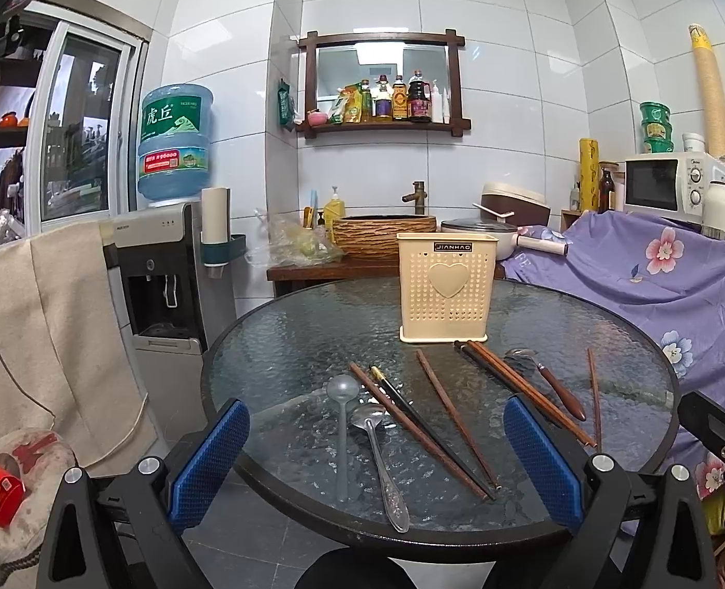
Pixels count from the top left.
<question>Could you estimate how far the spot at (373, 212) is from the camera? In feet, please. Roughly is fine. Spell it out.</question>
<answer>Five feet</answer>
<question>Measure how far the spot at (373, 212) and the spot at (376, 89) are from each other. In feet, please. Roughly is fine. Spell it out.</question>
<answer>Two feet</answer>
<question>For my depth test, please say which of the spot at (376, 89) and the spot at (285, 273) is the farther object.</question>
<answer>The spot at (376, 89)</answer>
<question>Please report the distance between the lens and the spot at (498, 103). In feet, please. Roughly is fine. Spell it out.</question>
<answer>Four feet</answer>
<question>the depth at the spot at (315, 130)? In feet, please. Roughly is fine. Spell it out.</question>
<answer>Four feet</answer>
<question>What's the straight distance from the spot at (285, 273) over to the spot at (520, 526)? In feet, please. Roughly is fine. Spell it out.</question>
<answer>Three feet</answer>
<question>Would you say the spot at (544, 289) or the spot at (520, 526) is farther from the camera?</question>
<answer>The spot at (544, 289)</answer>
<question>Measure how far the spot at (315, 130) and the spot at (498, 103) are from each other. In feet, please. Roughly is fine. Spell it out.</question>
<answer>Three feet</answer>
